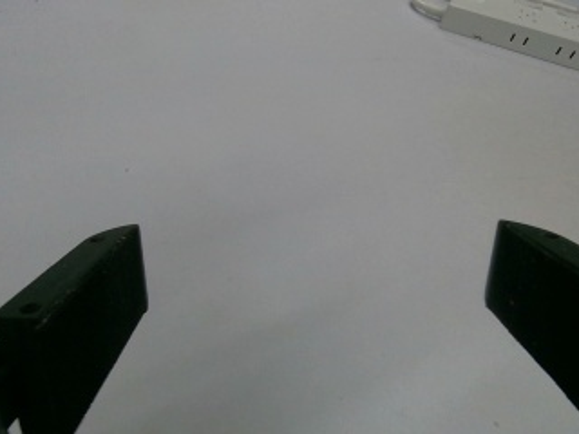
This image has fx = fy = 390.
- What's the depth to the spot at pixel [17, 138]? No need to be exact.
- Approx. 22 centimeters
- whats closer to the camera the spot at pixel [518, 154] or the spot at pixel [254, 199]
- The spot at pixel [254, 199]
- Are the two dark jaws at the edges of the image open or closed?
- The jaws are open.
- Find the depth of the strip at pixel [550, 35]. No need to be exact.
- Approx. 38 centimeters
- Can you estimate how far the strip at pixel [550, 35] is from the spot at pixel [254, 199]? No need to be exact.
- Approx. 36 centimeters
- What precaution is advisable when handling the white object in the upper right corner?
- Keep it dry and avoid its slots.
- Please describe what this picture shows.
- Two dark gripper fingers are positioned over a mostly bare, pale surface, with part of a white power strip visible in the upper right corner.
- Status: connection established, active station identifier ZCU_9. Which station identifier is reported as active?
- ZCU_9
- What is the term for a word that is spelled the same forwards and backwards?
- A palindrome
